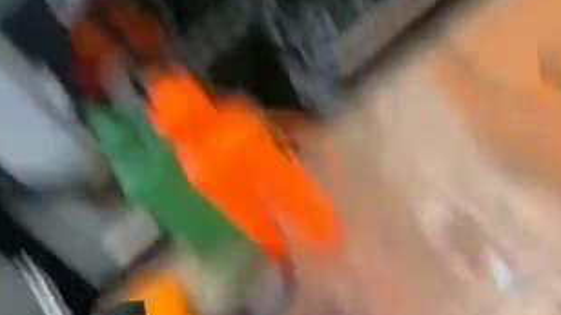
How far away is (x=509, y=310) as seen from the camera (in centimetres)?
31.6

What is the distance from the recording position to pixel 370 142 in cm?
56.5

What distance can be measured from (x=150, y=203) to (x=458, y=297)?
36.4cm

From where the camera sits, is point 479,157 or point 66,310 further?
point 66,310

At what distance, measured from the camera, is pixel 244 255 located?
0.56m

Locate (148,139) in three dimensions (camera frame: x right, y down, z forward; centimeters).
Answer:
(-13.1, -1.7, 60.1)

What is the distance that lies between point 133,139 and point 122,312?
1.689 ft

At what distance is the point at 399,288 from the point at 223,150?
16.7 cm

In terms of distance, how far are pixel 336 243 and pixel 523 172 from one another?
157 millimetres

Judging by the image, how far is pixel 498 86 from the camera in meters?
0.49

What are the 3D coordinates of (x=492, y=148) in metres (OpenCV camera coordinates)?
(0.159, -0.006, 0.436)

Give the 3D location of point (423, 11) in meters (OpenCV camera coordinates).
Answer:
(0.171, -0.172, 0.716)

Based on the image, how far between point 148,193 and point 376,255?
276 mm

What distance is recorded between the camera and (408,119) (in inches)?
21.55

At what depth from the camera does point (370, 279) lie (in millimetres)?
415

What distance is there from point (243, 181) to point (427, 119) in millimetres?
185

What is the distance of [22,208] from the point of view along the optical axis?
739 mm

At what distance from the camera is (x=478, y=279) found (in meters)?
0.35

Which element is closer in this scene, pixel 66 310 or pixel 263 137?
pixel 263 137

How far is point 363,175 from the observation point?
529 millimetres
